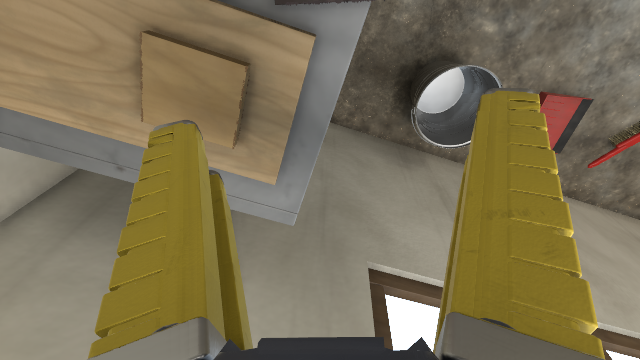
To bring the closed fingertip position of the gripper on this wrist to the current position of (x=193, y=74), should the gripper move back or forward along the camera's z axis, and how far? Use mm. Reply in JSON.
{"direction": "forward", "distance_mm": 145}

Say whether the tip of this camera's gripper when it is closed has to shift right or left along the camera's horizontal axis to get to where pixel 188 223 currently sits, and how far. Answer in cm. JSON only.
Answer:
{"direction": "left", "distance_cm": 4.6}

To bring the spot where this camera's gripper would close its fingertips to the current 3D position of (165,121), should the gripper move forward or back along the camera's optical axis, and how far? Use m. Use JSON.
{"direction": "forward", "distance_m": 0.173}

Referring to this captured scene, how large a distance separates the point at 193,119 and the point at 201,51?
0.231ft

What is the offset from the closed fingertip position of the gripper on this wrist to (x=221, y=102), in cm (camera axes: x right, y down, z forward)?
(-10.7, -6.1, 15.8)

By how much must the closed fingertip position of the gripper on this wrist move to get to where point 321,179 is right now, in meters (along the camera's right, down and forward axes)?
(-0.003, 0.016, 0.747)

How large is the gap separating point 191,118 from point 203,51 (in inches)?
2.76

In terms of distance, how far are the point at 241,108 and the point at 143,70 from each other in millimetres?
97

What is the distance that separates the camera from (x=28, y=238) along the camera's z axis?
1.578ft

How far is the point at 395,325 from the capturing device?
1.997 ft

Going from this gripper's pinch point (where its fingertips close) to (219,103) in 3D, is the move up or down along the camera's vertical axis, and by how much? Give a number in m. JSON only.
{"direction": "up", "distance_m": 0.060}

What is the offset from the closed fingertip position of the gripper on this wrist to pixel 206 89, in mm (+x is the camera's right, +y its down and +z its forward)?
(-120, -73, 152)

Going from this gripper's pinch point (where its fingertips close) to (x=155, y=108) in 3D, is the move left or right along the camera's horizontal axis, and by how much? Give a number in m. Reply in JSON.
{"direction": "left", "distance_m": 0.178}

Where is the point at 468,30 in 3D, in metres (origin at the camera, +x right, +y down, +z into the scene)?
(0.533, -0.537, 1.077)

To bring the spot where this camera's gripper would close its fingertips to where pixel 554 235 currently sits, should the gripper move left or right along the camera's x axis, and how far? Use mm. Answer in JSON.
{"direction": "right", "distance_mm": 45}

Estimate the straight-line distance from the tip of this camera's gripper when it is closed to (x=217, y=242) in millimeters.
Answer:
69

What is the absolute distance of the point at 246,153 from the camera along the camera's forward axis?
34.9 cm

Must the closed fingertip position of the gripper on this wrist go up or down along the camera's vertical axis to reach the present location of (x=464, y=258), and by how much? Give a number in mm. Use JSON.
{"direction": "down", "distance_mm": 35}

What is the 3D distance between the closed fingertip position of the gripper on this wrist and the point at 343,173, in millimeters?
819

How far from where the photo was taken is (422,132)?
1.038 metres
